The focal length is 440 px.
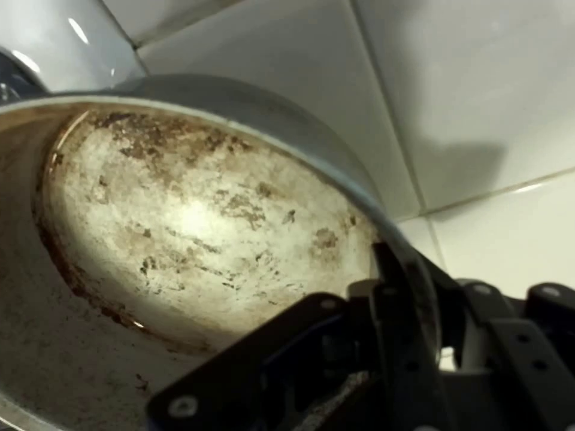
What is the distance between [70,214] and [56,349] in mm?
54

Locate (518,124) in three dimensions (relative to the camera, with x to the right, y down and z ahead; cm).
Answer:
(9.3, -3.6, 17.0)

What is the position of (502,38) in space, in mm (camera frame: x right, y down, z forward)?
(77, -63, 152)

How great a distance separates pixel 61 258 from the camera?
0.610ft

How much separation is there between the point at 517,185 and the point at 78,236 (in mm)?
185

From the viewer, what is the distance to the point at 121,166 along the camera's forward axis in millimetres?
161

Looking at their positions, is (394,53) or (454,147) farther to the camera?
(454,147)

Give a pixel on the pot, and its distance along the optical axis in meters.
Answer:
(191, 239), 0.178 meters

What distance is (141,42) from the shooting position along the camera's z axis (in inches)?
6.50

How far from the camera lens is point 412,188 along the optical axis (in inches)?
7.60

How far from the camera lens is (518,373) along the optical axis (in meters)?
0.08

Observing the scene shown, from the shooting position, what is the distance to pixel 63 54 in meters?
0.17

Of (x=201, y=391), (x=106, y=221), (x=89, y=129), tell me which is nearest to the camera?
(x=201, y=391)

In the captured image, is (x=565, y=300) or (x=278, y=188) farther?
(x=278, y=188)

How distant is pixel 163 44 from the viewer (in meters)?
0.17

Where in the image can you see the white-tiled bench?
(569, 251)

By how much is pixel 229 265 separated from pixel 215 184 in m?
0.04

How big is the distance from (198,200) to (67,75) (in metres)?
0.07

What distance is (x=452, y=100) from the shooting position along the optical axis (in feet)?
0.55
